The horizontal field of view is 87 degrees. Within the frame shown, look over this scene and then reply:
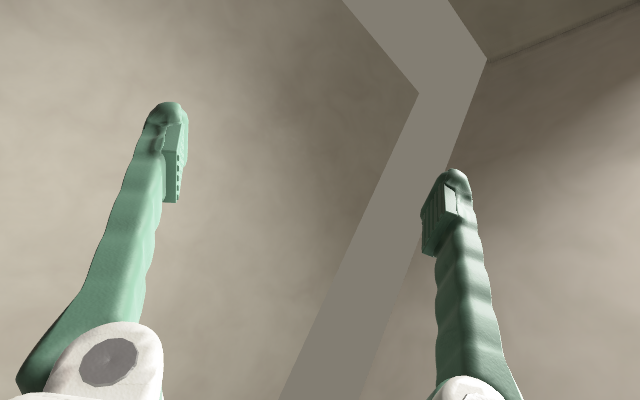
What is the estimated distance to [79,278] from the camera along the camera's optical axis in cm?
200.0

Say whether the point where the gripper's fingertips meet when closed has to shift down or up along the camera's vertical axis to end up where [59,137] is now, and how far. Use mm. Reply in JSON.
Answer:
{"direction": "up", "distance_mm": 348}

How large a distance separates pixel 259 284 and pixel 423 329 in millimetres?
1240

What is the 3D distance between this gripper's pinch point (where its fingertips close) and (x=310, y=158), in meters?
2.820

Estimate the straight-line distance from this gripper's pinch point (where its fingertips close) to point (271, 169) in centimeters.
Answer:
261.7

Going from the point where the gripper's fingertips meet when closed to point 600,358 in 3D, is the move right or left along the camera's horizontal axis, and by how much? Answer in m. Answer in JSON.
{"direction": "right", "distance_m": 1.140}

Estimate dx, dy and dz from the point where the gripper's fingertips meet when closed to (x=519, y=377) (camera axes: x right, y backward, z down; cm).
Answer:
(90.9, -136.9, 82.5)

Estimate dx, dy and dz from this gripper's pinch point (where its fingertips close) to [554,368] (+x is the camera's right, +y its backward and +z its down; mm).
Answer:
(1017, -1294, 747)

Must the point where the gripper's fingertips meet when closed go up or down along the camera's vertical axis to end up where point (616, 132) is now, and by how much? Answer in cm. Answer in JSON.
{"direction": "up", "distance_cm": 35.5}

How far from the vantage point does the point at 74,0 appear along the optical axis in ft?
6.844

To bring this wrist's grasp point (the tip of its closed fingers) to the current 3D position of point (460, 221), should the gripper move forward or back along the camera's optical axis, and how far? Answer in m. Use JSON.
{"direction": "back", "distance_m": 0.033}

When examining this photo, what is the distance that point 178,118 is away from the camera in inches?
5.86

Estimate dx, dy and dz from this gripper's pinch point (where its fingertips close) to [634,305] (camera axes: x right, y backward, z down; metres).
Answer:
(1.295, -1.221, 0.452)

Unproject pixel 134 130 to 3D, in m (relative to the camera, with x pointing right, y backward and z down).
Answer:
(-1.210, -2.219, -0.453)

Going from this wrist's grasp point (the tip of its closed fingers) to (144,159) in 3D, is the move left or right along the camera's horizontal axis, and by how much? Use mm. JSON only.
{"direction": "left", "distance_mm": 61}

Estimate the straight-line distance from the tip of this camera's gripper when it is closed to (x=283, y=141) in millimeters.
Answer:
2717

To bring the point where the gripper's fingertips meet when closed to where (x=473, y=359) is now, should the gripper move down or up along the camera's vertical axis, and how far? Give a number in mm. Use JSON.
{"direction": "down", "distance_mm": 60}

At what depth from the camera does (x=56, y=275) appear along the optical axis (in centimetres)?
194.2

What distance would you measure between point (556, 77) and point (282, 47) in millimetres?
2112

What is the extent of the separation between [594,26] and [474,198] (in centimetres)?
155.6
